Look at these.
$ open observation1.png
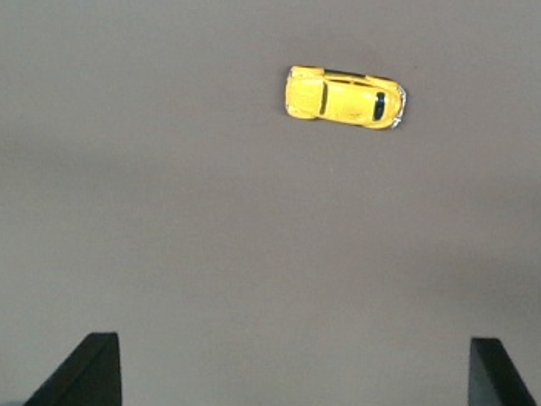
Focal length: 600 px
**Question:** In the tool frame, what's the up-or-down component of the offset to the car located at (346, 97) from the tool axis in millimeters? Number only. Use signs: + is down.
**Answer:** -49

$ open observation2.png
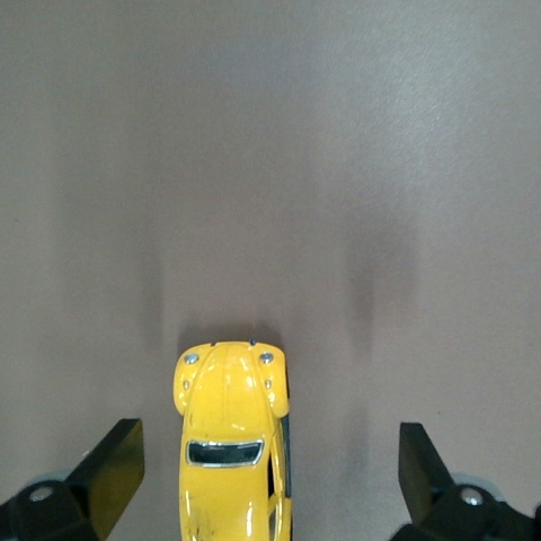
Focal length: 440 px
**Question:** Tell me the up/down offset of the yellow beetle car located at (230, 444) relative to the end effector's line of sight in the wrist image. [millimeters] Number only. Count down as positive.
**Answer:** +4

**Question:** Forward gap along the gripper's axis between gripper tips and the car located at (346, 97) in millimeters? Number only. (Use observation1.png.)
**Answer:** 366

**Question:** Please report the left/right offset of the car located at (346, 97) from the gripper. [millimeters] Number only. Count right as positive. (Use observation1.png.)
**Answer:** +21

